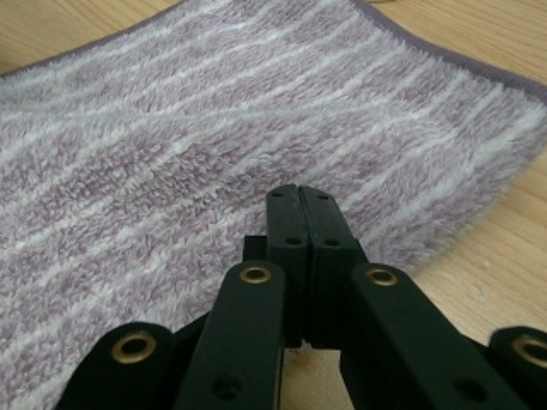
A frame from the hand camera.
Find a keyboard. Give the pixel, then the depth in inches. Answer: not in frame
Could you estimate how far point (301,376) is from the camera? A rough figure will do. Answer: 4 in
